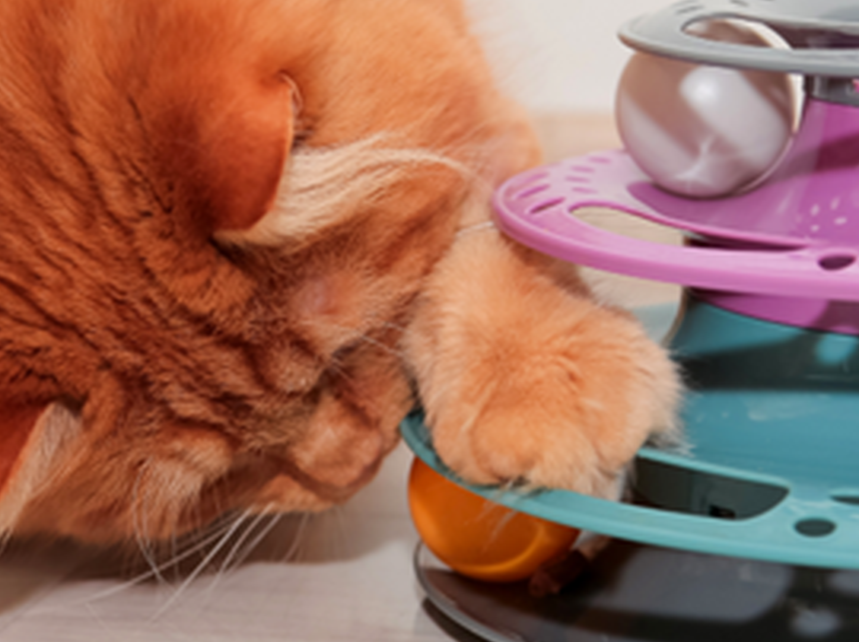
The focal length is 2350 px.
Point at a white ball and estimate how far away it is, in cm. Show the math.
Position in the image: (704, 119)
Edges: (618, 119), (793, 119)
Apparent span = 793 - 618 = 175 px
Physical span ~ 3.7 cm
Depth = focal length * physical span / apparent span = 2350 * 3.7 / 175 = 49.7 cm
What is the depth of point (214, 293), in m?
0.453
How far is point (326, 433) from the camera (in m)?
0.486
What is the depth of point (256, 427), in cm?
47.6
